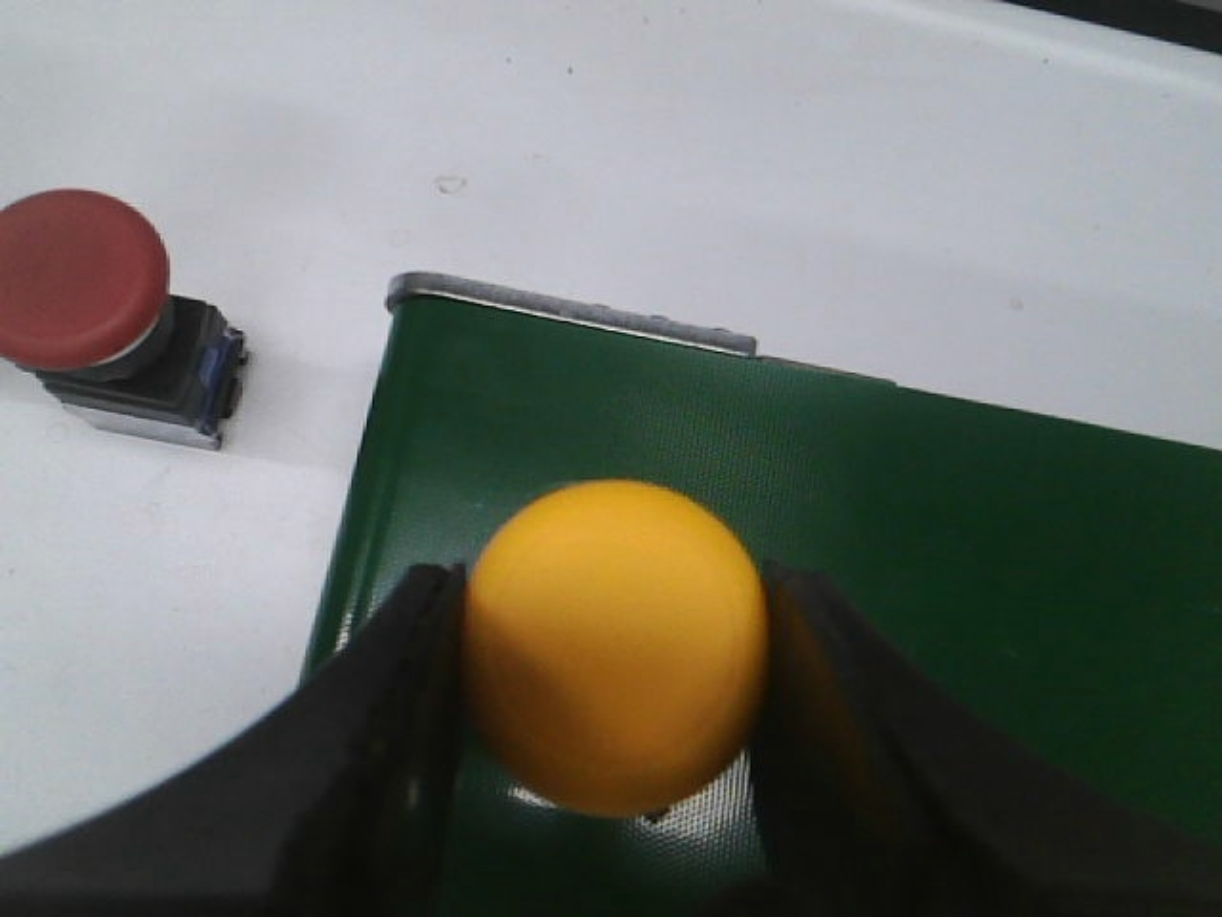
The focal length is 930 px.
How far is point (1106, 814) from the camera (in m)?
0.070
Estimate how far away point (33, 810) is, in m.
0.222
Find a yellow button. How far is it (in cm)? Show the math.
Position in the image: (617, 625)
Endpoints: (615, 480), (615, 814)
Size in pixels = 814 - 480 = 334 px
Real size ≈ 4.2 cm
Depth = focal length · real size / size in pixels = 930 · 4.2 / 334 = 11.7 cm
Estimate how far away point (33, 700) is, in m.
0.230
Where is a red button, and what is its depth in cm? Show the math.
Position in the image: (83, 258)
Endpoints: (84, 191), (84, 365)
Size in pixels = 365 - 191 = 174 px
Real size ≈ 3.6 cm
Depth = focal length · real size / size in pixels = 930 · 3.6 / 174 = 19.2 cm
